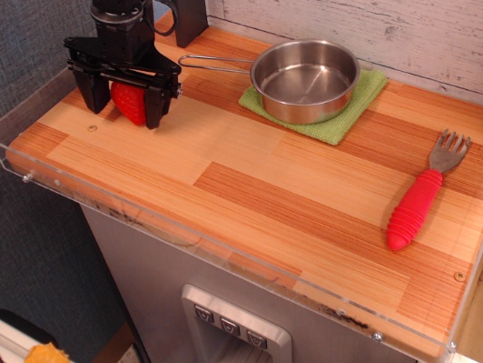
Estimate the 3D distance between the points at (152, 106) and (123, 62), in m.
0.045
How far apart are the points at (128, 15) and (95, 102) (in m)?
0.108
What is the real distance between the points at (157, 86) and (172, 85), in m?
0.012
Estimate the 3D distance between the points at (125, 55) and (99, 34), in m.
0.026
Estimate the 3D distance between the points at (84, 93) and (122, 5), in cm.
10.6
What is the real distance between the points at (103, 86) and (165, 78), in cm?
7.3
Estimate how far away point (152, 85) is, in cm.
46.1
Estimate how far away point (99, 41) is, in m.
0.443
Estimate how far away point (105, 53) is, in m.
0.449
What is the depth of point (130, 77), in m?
0.470
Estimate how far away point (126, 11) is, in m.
0.418
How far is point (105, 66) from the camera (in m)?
0.476
